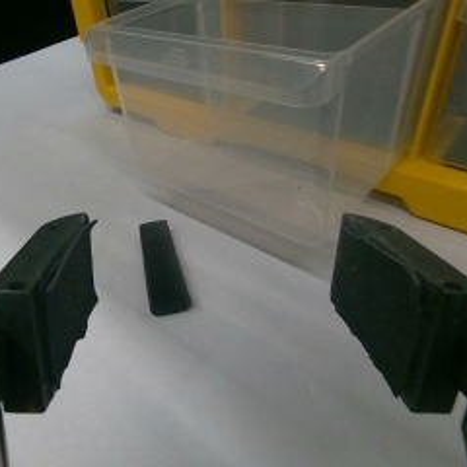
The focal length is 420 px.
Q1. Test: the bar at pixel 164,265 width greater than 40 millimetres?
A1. no

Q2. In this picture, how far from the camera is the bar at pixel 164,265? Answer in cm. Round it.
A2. 20 centimetres

